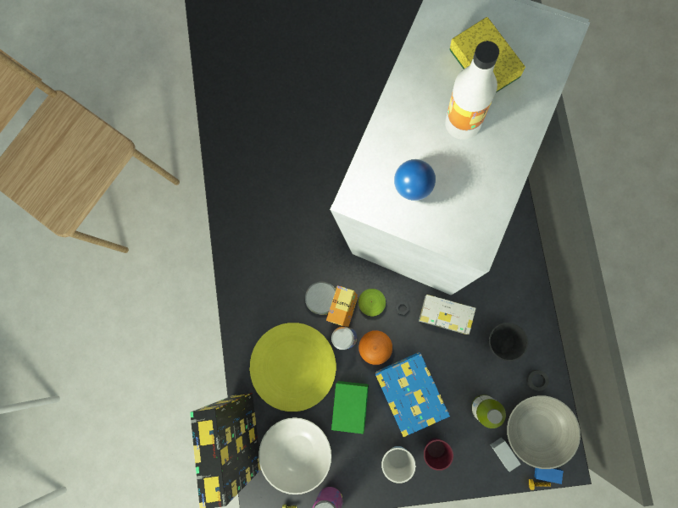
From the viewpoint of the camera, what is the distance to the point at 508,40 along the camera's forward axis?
92.0cm

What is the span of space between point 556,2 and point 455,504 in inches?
85.89

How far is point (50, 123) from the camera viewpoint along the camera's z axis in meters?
2.03

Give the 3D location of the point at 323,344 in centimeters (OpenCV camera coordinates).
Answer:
(-4.0, 23.1, 137.9)

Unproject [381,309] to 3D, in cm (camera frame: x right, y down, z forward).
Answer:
(10.7, 13.8, 134.5)

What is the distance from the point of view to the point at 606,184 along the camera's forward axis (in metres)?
2.25

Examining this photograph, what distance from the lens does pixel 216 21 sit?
155.7 cm

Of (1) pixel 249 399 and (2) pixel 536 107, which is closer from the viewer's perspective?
(2) pixel 536 107

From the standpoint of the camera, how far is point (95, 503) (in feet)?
7.44

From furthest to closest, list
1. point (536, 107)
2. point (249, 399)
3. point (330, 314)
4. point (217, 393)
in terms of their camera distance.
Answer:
point (217, 393) > point (249, 399) > point (330, 314) > point (536, 107)

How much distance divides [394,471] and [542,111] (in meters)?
0.89

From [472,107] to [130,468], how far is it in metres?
2.15

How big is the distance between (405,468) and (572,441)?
39.9cm

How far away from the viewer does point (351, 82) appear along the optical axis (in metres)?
1.49

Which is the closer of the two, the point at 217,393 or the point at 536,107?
the point at 536,107

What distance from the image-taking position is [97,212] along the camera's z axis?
2456 mm

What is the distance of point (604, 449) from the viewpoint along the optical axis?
1305mm

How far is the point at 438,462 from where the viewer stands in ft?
4.23

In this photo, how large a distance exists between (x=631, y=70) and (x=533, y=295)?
151.1 cm

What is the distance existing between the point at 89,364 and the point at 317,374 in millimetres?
1434

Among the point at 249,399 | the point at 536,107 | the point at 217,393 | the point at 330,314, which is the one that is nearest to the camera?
the point at 536,107

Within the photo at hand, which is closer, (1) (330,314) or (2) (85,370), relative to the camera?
(1) (330,314)

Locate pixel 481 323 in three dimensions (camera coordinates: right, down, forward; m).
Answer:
(0.361, 0.177, 1.363)
